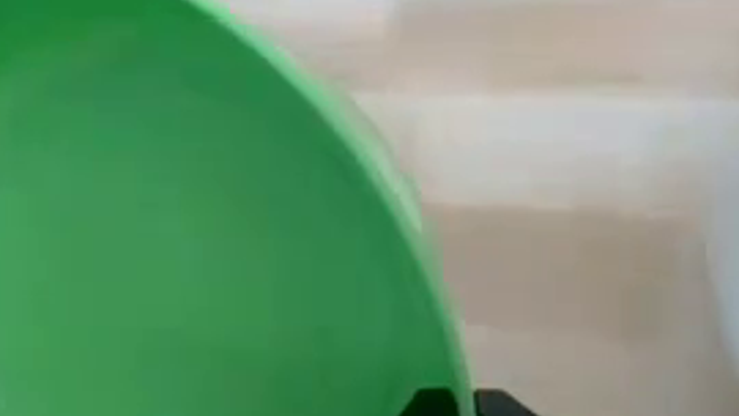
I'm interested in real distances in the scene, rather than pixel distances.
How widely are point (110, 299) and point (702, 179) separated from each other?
22.1 centimetres

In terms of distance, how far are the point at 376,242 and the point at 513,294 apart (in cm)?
18.6

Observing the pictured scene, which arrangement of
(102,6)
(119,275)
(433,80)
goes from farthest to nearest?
(433,80), (119,275), (102,6)

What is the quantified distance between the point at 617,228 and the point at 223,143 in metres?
0.199

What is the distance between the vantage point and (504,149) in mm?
331

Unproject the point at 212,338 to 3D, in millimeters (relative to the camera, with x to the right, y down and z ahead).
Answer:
(-26, 22, 149)

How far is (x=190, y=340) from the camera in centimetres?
15.0

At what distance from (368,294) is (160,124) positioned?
0.043m

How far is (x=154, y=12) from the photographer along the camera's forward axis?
133 millimetres

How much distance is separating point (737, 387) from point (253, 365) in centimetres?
19.3

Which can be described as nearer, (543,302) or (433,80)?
(543,302)

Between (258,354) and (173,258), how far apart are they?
21 mm

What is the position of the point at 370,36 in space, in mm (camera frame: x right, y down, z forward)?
(1, -67, 364)

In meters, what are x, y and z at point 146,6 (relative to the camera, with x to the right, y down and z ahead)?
(-0.032, -0.029, 0.132)

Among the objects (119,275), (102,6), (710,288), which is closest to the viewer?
(102,6)

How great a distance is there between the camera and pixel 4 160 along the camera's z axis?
0.152m

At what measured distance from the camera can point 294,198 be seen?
0.461 feet

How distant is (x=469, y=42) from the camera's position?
349mm

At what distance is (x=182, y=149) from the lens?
0.475ft

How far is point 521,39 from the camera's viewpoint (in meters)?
0.342

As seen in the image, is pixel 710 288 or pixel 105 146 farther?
pixel 710 288

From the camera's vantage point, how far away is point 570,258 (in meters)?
0.310
